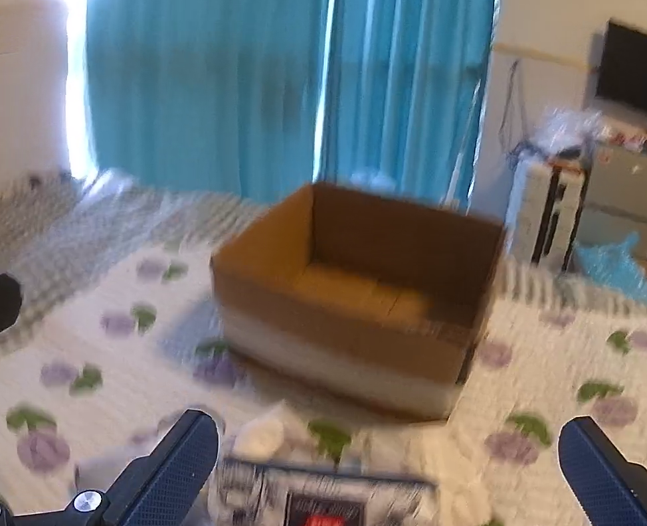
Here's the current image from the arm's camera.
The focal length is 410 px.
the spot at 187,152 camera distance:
1431 mm
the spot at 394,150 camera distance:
2254 mm
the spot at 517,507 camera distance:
246 mm
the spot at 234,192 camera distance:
1757 mm
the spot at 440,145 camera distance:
2150 mm
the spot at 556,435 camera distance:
296 mm
